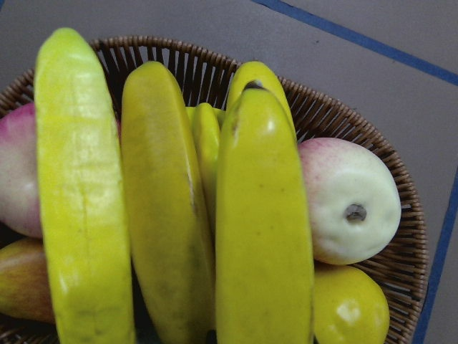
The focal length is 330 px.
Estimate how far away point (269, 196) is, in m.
0.107
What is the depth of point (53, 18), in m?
0.251
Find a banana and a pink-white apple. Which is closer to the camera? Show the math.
Banana: at (265, 257), depth ≈ 10.6 cm
Pink-white apple: at (351, 185), depth ≈ 18.7 cm
Depths: 10.6 < 18.7
Answer: banana
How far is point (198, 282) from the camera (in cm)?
14.7
